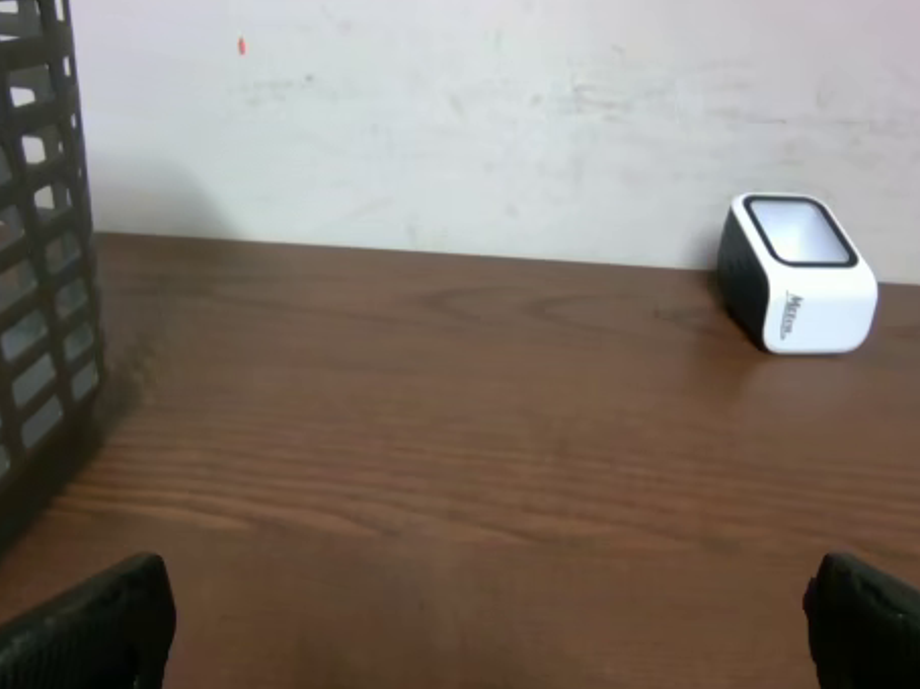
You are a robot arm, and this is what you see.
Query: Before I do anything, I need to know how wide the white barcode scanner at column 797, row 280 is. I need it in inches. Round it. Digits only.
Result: 4
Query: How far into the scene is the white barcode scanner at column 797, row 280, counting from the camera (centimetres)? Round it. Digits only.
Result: 47
